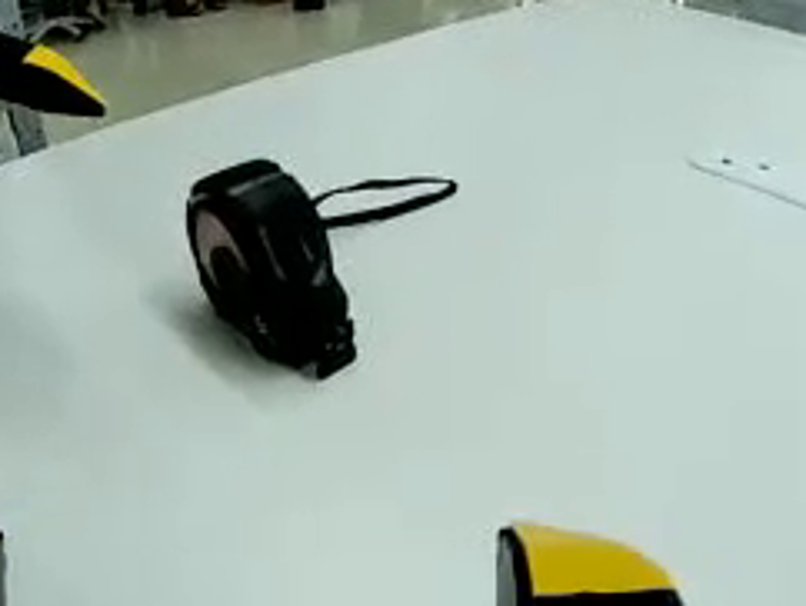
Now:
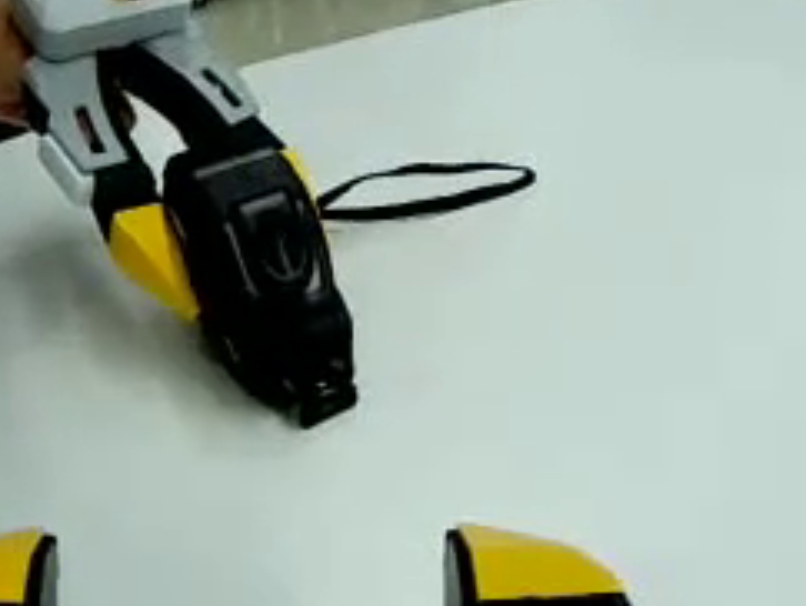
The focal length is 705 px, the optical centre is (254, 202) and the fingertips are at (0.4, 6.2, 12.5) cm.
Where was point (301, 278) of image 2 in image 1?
[314, 268]
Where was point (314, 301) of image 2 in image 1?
[320, 288]
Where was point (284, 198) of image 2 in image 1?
[299, 205]
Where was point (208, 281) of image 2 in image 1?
[241, 274]
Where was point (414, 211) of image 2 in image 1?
[364, 221]
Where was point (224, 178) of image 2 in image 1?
[255, 191]
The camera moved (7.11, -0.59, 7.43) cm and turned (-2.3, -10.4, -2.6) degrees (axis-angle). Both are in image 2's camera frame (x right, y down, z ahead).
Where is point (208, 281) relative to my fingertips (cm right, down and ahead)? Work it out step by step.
In image 1: (241, 274)
Lens distortion: small
With the camera's turn undone = (241, 274) rotated by (2.3, 10.4, 2.6) degrees = (367, 248)
Shift in x = 367 − 208 = 159 px
Pixels from centre = 367 − 254 = 113 px
Depth = (focal length × move right − pixels from centre × move ahead) / shift = (705 × 7.11 − 113 × 7.43) / 159 = (5012.55 − 839.59) / 159 = 4172.96 / 159 = 26.2 cm
Right of the camera = (x − centre x) × depth / focal length = (208 − 254) × 26.2 / 705 = -1.7 cm
Down from the camera = (y − centre y) × depth / focal length = (281 − 202) × 26.2 / 705 = 2.9 cm
Offset = (right, down, depth) − fingertips = (-1.7, 2.9, 26.2) − (0.4, 6.2, 12.5) = (-2.1, -3.3, 13.7) cm
Between the fingers? no
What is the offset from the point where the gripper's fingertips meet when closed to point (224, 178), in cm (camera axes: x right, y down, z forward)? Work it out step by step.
In image 1: (255, 191)
Lens distortion: small
With the camera's turn undone = (255, 191) rotated by (2.3, 10.4, 2.6) degrees = (386, 165)
Shift in x = 386 − 224 = 162 px
Pixels from centre = 386 − 254 = 132 px
Depth = (focal length × move right − pixels from centre × move ahead) / shift = (705 × 7.11 − 132 × 7.43) / 162 = (5012.55 − 980.76) / 162 = 4031.79 / 162 = 24.9 cm
Right of the camera = (x − centre x) × depth / focal length = (224 − 254) × 24.9 / 705 = -1.1 cm
Down from the camera = (y − centre y) × depth / focal length = (178 − 202) × 24.9 / 705 = -0.8 cm
Offset = (right, down, depth) − fingertips = (-1.1, -0.8, 24.9) − (0.4, 6.2, 12.5) = (-1.5, -7.0, 12.4) cm
Between the fingers? no
